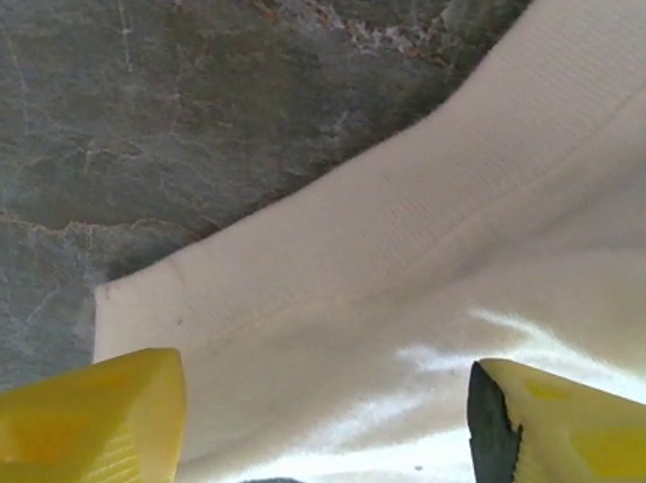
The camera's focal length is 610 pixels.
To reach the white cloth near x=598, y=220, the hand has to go right.
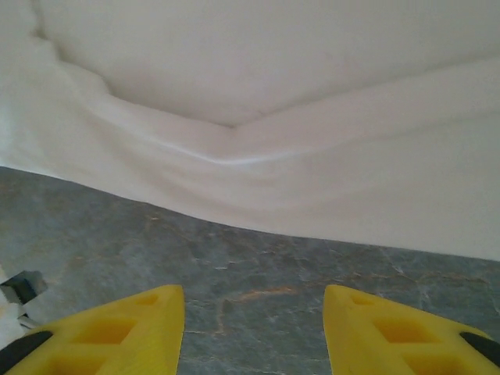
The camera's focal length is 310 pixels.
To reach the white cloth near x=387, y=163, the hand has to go right.
